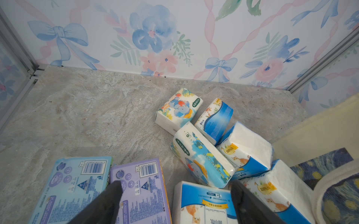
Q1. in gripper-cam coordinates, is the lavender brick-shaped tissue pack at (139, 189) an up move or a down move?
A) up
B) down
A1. B

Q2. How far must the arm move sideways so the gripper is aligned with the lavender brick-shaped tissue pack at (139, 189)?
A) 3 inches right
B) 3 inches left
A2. B

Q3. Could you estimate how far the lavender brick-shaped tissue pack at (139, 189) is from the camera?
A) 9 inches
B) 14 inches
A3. A

